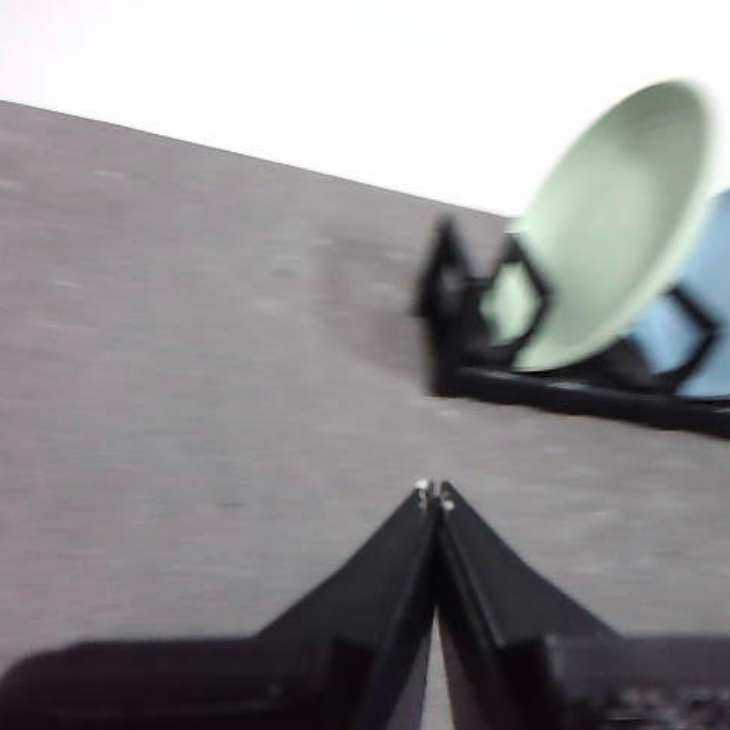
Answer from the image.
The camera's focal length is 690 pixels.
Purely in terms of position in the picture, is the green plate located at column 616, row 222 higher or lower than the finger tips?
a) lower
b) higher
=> b)
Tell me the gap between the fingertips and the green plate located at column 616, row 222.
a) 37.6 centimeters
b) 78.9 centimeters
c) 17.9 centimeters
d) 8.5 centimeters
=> a)
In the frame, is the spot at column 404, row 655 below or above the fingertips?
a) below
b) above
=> a)
